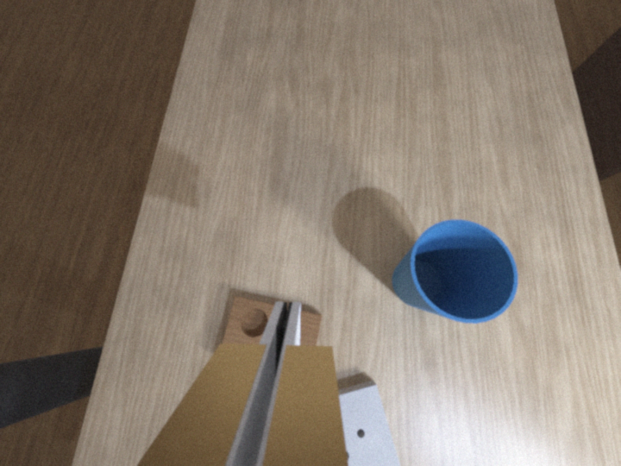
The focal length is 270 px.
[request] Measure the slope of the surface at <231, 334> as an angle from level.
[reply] 0 degrees
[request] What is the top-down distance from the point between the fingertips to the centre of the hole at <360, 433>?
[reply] 12 cm
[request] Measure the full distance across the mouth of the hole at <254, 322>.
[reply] 3 cm
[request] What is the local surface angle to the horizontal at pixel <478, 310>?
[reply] 83 degrees
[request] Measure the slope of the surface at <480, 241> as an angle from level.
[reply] 83 degrees
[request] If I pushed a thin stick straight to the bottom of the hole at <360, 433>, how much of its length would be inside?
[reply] 1 cm
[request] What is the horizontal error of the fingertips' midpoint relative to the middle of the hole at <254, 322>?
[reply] 6 cm
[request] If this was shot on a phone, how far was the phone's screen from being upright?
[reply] 74 degrees
